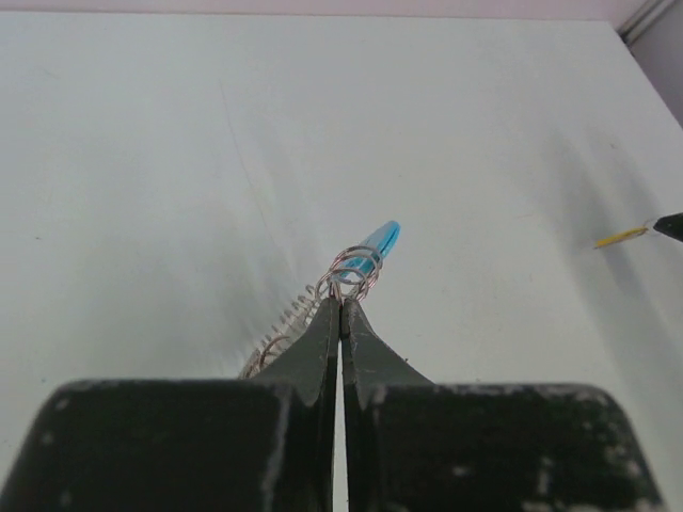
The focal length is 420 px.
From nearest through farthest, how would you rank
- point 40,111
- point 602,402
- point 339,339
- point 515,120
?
point 602,402
point 339,339
point 40,111
point 515,120

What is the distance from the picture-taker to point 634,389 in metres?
0.421

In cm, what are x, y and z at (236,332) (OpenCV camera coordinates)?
(-8.6, 5.8, 32.9)

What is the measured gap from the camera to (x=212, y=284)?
1.110ft

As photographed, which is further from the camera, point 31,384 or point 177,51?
point 177,51

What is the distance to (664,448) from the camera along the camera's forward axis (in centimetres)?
40.4

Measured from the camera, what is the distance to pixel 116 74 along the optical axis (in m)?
0.388

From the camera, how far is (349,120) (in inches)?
17.70

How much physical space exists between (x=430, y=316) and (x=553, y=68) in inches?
17.74

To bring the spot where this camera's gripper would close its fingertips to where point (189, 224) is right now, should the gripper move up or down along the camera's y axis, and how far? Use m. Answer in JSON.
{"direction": "up", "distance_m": 0.047}

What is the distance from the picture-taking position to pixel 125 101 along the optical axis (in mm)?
380

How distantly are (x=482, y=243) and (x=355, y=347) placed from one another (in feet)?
1.204

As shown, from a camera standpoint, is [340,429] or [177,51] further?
[177,51]

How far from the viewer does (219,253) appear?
350 mm

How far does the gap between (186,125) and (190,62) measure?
0.260 ft

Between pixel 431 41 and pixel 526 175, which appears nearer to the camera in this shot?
pixel 526 175

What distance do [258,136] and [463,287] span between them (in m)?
0.250

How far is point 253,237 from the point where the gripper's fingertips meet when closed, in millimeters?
232

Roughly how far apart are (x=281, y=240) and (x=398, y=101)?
23.2cm

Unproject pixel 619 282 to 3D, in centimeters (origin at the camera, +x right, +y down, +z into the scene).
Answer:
(31.5, 2.6, 47.4)

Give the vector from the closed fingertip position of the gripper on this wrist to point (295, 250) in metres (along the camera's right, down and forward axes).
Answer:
(-0.043, -0.026, 0.222)

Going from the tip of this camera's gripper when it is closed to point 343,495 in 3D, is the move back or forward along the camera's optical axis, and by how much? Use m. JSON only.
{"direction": "back", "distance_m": 0.050}

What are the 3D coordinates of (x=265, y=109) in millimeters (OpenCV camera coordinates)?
(-81, -152, 422)

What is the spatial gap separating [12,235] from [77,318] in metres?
0.083

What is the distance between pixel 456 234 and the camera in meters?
0.432

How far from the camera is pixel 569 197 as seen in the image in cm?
50.4

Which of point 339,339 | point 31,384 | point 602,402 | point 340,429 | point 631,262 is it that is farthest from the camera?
point 631,262
